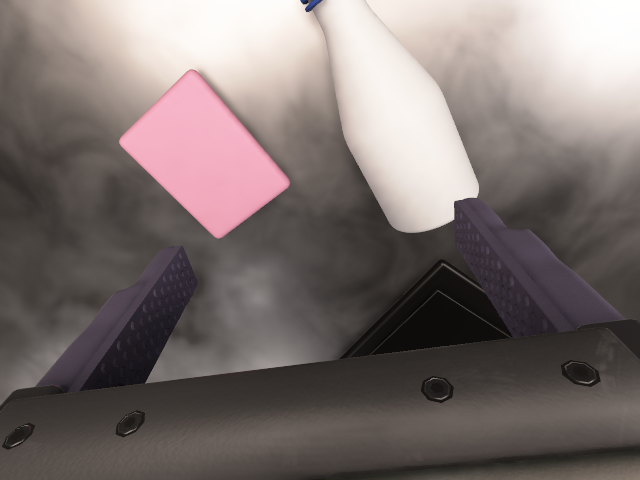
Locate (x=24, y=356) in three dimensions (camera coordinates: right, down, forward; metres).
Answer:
(-0.266, 0.105, 0.332)

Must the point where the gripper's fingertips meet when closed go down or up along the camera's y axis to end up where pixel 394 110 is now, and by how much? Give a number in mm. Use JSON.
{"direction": "up", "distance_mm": 63}

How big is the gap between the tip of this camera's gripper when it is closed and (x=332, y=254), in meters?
0.123

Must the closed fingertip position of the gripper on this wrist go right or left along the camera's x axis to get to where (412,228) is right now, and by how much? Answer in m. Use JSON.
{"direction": "right", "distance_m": 0.053}

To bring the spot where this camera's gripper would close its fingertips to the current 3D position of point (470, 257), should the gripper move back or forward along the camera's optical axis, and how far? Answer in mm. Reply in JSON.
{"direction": "back", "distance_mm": 23}

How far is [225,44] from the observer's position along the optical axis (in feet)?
0.689

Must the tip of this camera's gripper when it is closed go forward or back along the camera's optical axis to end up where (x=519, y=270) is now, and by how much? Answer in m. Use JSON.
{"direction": "back", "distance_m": 0.055}

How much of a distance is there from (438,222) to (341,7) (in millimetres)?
115

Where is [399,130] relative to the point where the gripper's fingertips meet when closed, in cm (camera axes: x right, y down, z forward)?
(3.9, -5.4, 2.4)

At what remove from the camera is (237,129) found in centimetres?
22.4

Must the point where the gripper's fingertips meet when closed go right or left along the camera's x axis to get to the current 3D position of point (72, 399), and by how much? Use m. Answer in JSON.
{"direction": "left", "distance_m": 0.045}

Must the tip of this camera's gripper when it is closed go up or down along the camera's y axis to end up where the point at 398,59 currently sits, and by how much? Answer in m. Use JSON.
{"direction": "up", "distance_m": 0.087}

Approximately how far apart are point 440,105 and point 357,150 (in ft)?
0.150

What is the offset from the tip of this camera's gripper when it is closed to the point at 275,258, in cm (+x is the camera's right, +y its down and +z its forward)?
(-3.3, 1.2, 12.5)

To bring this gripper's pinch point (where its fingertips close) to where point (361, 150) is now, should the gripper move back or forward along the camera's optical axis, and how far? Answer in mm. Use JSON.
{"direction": "forward", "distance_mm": 39}

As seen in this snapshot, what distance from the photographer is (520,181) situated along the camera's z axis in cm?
24.6

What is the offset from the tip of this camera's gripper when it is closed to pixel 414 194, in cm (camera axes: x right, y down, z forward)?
(5.1, -2.6, 4.1)

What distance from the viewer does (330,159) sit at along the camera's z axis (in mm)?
241

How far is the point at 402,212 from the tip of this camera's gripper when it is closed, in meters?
0.071
